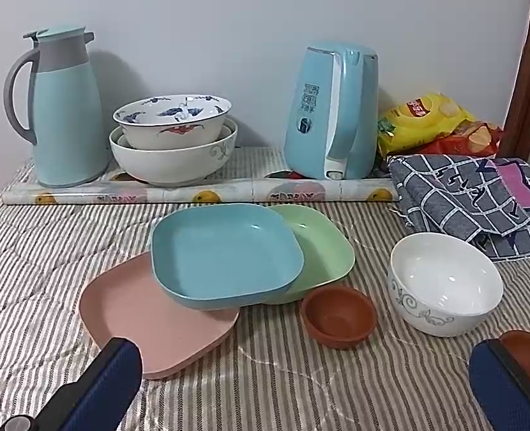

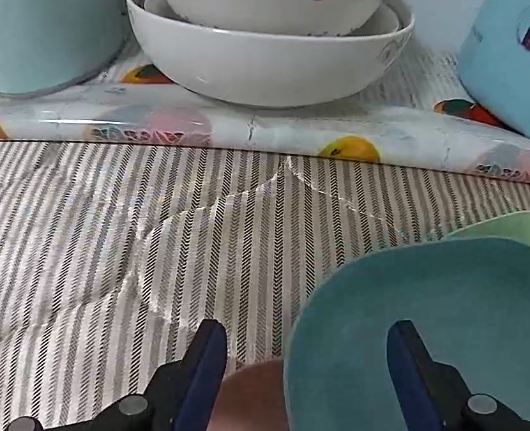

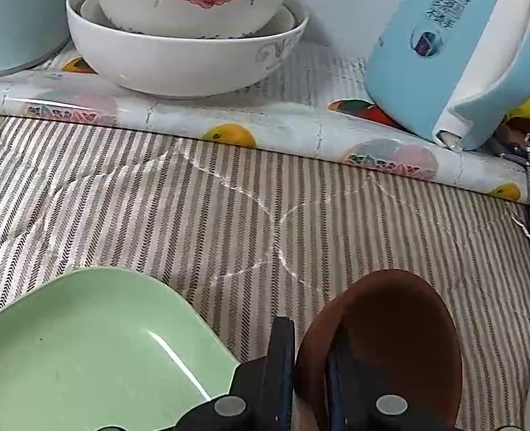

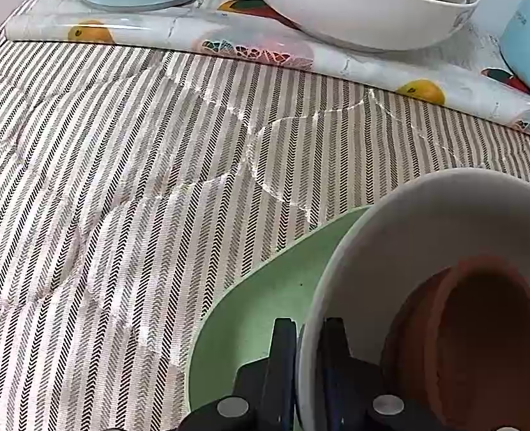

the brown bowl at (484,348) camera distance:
0.115 m
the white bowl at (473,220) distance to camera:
0.120 m
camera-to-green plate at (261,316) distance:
0.142 m
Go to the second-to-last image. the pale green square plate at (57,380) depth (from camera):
0.154 m
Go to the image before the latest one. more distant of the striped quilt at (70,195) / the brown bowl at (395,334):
The striped quilt
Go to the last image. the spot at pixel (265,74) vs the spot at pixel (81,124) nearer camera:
The spot at pixel (81,124)
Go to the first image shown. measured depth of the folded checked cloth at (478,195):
0.510 m
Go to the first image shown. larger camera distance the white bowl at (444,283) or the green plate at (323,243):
The green plate
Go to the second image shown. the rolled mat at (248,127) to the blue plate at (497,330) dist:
0.168 m
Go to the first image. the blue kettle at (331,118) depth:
0.526 m
